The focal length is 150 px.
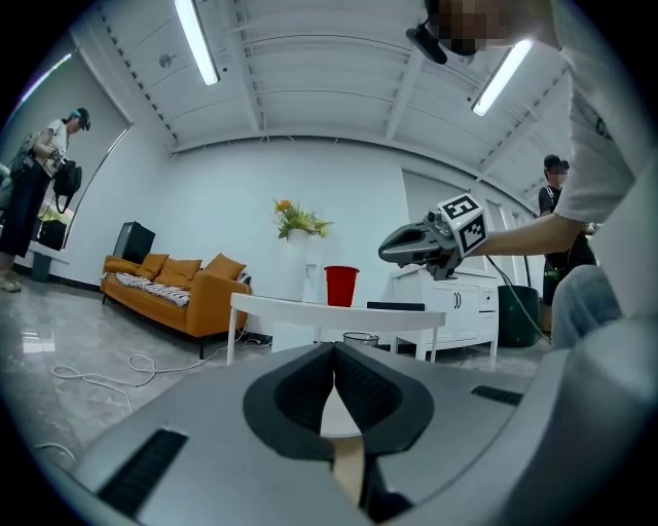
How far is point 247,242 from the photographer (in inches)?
60.28

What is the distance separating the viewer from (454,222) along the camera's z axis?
0.662 ft

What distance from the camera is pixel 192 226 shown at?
1.545 meters

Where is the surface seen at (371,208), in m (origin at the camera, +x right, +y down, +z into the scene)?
(0.464, -0.659, 1.712)

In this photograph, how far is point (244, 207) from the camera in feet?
5.357

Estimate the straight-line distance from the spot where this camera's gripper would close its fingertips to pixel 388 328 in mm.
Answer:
111

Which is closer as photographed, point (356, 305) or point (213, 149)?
point (356, 305)

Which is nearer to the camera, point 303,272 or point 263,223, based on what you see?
point 303,272

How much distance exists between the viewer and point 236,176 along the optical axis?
68.68 inches

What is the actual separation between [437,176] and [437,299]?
2272 millimetres

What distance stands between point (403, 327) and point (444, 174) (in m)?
3.029

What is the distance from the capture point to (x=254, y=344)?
48.84 inches

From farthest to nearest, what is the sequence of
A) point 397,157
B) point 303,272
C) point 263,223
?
point 397,157 → point 263,223 → point 303,272

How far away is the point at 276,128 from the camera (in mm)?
1810

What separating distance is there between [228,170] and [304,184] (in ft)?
3.927

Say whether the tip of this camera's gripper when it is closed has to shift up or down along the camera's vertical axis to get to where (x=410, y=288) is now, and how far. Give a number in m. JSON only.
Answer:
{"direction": "down", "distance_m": 0.140}

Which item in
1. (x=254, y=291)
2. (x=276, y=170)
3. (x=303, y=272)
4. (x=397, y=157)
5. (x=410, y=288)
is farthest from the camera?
(x=397, y=157)

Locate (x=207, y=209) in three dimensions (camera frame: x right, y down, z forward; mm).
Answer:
(-1581, -711, 1608)

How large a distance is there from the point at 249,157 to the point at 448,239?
2608 mm

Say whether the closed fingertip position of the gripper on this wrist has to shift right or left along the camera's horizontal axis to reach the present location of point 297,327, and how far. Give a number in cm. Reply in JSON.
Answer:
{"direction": "left", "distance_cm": 25.3}

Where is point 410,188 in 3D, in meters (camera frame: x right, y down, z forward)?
(1.157, -1.119, 2.000)

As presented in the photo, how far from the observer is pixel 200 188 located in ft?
5.518

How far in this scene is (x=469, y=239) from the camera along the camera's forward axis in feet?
0.664

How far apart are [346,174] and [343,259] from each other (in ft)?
3.755

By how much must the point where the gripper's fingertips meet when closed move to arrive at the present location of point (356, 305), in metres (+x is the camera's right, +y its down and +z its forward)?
(0.227, 0.337, 1.336)

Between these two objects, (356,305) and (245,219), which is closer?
(356,305)

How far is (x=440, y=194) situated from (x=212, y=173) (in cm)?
348.4
